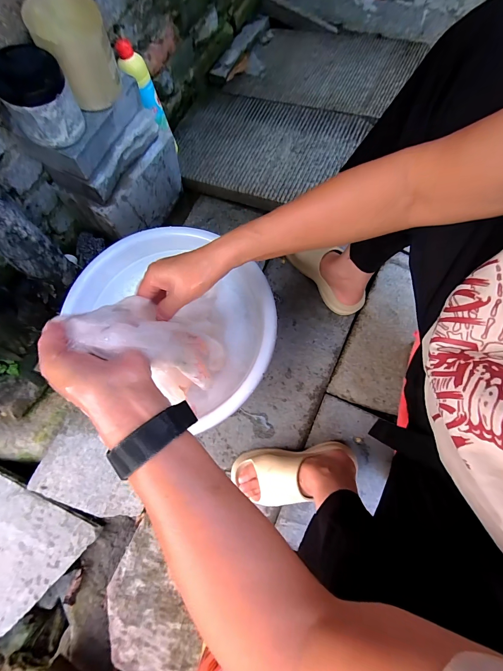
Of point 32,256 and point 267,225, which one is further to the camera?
point 32,256

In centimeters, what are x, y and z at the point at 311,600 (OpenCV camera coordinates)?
(4.0, 17.6, 19.4)

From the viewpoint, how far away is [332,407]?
630 mm

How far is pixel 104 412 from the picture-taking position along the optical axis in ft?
0.715

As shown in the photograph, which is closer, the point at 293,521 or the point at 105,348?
the point at 105,348

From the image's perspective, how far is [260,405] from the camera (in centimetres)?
62.5

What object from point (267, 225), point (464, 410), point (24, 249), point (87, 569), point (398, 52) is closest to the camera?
point (464, 410)

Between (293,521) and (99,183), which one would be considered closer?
(99,183)

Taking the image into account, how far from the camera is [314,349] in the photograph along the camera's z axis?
0.659 meters

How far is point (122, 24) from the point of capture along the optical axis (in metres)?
0.519

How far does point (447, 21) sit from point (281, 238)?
1.126 m

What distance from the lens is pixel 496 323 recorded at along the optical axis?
0.206m

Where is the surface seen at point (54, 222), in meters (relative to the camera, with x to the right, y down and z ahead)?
(-0.415, -0.239, 0.596)

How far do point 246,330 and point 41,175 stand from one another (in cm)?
47.7

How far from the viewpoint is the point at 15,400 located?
61.3cm

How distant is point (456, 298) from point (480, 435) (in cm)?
10.8

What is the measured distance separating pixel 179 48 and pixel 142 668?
1305 millimetres

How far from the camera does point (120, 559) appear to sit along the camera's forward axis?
56.3 cm

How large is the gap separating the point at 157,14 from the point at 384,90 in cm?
54.7

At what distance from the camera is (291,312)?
671 mm

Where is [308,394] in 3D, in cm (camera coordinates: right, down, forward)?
(12.7, 13.1, 63.5)

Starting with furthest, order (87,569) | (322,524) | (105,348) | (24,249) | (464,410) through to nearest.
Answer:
(87,569)
(24,249)
(322,524)
(105,348)
(464,410)

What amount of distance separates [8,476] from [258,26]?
136.0 cm
